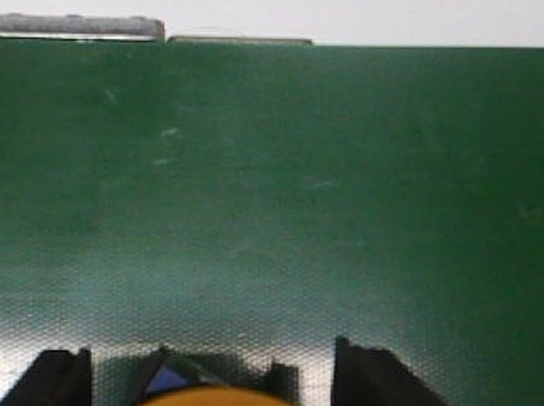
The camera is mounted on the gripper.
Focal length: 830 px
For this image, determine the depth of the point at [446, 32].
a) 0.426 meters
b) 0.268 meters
b
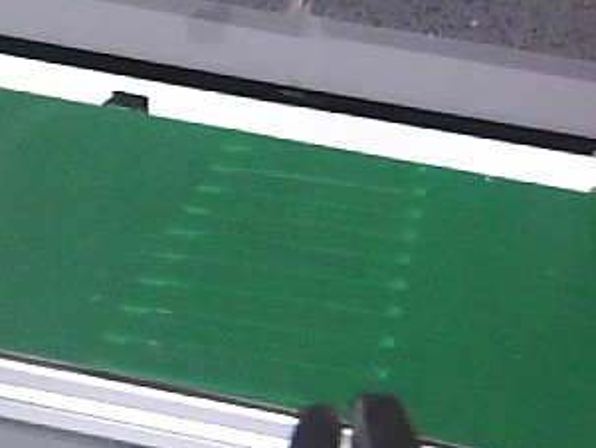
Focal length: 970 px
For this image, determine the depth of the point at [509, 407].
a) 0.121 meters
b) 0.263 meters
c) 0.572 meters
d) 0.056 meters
b
